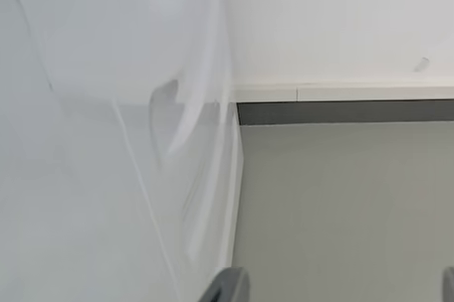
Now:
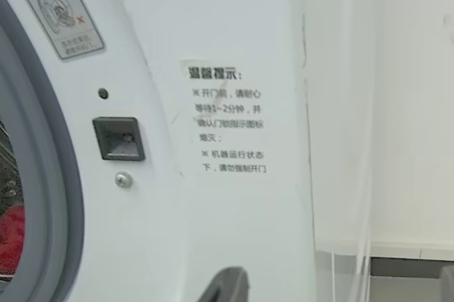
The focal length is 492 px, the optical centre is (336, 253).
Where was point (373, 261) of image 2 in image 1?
[240, 108]
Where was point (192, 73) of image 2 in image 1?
out of view
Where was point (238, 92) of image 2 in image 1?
out of view
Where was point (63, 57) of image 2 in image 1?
out of view
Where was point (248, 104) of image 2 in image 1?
out of view
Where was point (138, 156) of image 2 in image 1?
out of view
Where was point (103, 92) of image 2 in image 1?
out of view
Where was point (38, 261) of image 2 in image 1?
out of view
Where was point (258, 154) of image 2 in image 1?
out of view
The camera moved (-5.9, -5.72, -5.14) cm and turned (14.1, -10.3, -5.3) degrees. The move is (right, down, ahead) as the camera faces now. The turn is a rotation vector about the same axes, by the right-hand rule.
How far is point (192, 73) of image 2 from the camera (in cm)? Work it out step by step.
Same point in image 1: out of view, so can't triangulate
Estimated depth ≈ 20.3 cm
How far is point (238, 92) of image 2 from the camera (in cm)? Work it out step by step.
Same point in image 1: out of view, so can't triangulate
Estimated depth ≈ 20.5 cm
